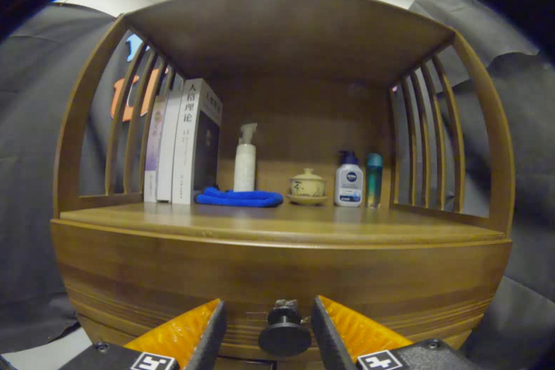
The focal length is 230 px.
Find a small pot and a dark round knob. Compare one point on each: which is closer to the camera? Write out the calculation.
Small pot: at (306, 184), depth ≈ 43.9 cm
Dark round knob: at (283, 339), depth ≈ 12.5 cm
Compare the depths: 12.5 < 43.9
Closer: dark round knob
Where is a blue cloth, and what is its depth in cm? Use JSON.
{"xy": [255, 198], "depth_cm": 37.9}
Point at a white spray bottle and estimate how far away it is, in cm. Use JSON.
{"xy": [245, 152], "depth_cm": 46.8}
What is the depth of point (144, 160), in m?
0.364
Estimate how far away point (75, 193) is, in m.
0.205
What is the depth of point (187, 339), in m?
0.092
